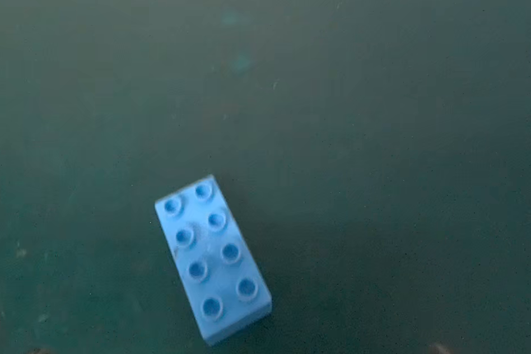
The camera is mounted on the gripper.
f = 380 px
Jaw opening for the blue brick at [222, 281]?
1.3 inches
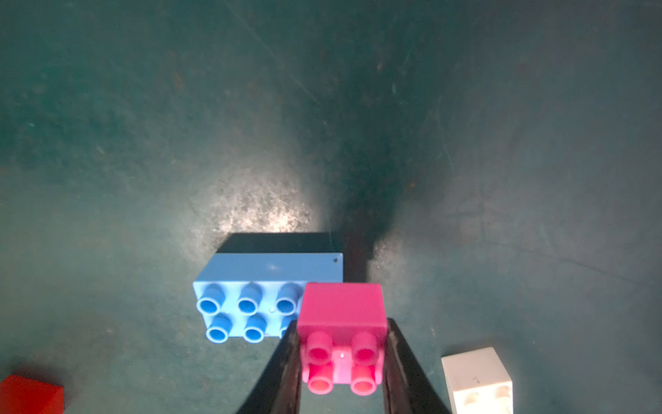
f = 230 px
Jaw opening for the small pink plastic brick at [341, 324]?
1.2 inches
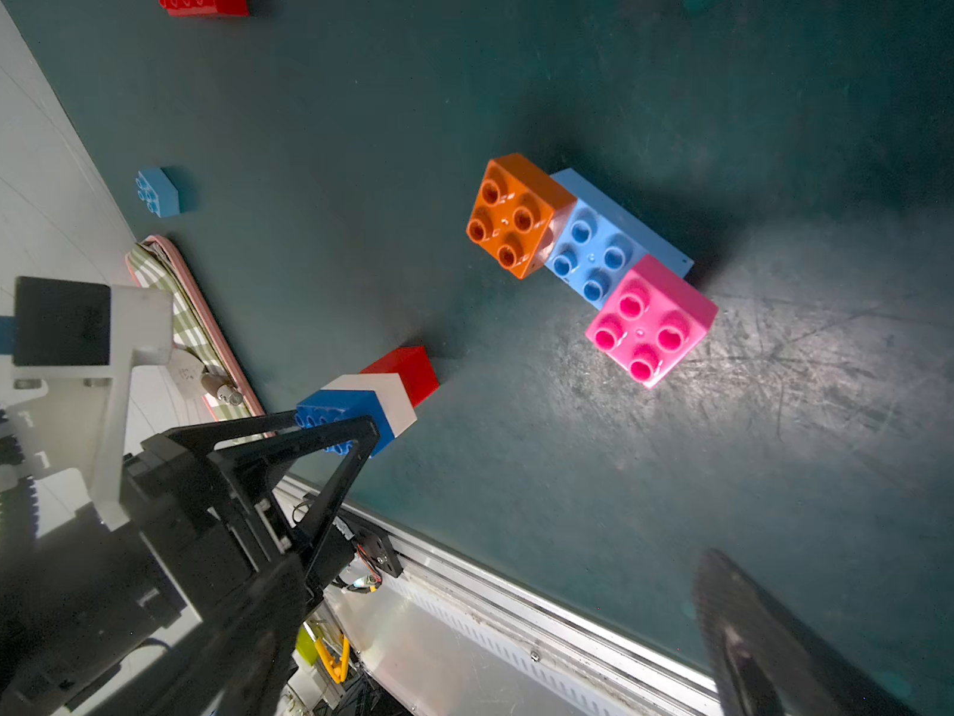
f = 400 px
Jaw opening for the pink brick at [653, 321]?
1.2 inches
